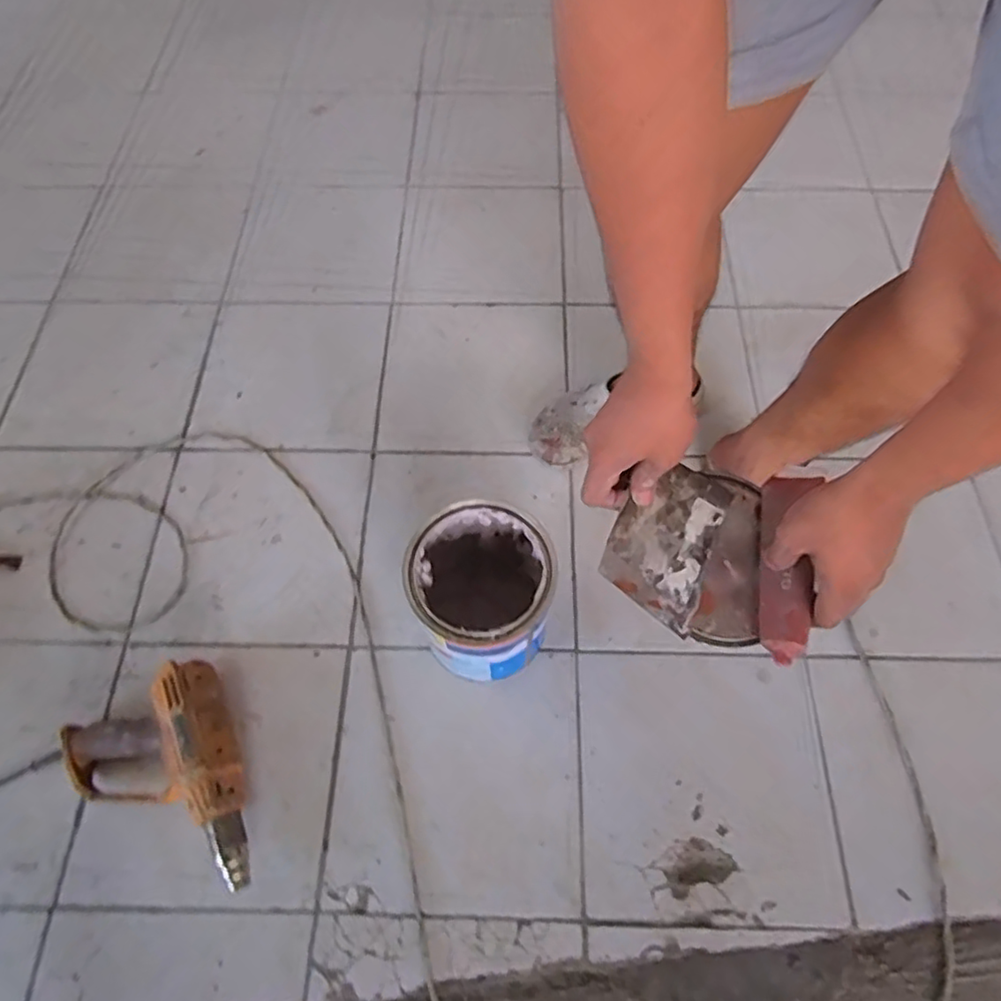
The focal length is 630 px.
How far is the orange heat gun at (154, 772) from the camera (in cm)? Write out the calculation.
Edges: (216, 669), (217, 868)
Real span ≈ 23.6 cm
Span in pixels = √((217 - 216)² + (868 - 669)²) = 199 px
Depth = focal length × real span / span in pixels = 630 × 23.6 / 199 = 74.7 cm
